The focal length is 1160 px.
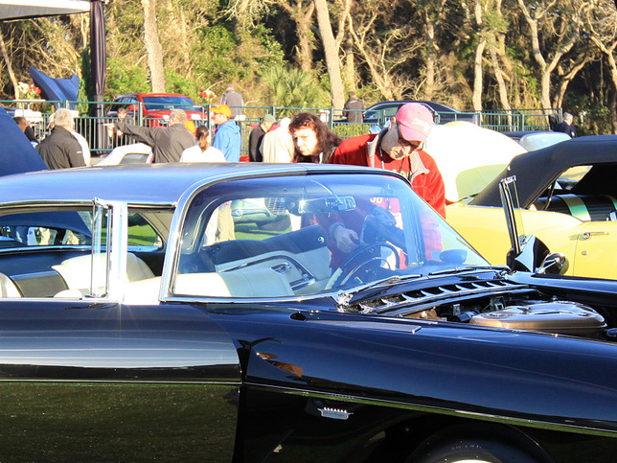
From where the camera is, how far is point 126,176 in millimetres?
4783

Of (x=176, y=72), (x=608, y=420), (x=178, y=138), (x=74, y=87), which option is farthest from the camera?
(x=176, y=72)

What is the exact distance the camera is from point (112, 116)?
21200mm

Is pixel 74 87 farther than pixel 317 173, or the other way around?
pixel 74 87

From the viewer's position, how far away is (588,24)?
47360 mm

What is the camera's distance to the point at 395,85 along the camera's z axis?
5259cm

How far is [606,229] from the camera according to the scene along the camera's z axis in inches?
299

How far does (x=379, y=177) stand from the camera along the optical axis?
16.6 feet

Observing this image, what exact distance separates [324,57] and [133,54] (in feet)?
40.5

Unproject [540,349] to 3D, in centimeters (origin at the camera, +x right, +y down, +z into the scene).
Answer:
(73, 37, 364)

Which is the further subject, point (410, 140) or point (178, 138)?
point (178, 138)

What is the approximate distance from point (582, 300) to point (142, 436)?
2.14 metres

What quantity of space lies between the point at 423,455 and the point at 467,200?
5.76m

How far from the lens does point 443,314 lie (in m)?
4.41

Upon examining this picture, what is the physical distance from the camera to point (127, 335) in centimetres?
412

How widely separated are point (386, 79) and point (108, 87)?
1796 centimetres

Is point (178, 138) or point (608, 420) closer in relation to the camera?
point (608, 420)

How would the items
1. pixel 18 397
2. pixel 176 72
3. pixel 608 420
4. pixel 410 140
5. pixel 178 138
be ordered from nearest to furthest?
pixel 608 420, pixel 18 397, pixel 410 140, pixel 178 138, pixel 176 72

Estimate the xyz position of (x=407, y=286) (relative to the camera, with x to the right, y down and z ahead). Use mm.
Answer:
(385, 213, 4511)

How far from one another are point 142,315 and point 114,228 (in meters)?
0.43

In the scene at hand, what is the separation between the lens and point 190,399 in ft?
13.2

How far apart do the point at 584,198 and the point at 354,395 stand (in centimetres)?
558

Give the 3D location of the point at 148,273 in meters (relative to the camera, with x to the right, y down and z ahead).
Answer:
(-0.62, 0.17, 4.54)
